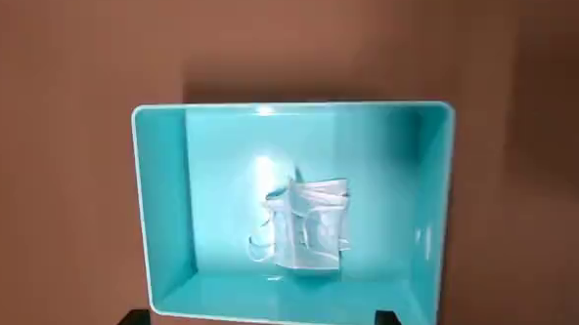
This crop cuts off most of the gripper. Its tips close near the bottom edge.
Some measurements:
gripper lateral delta to the used mask at pixel (303, 226) - 26 mm right
depth at the used mask at pixel (303, 226) - 471 mm
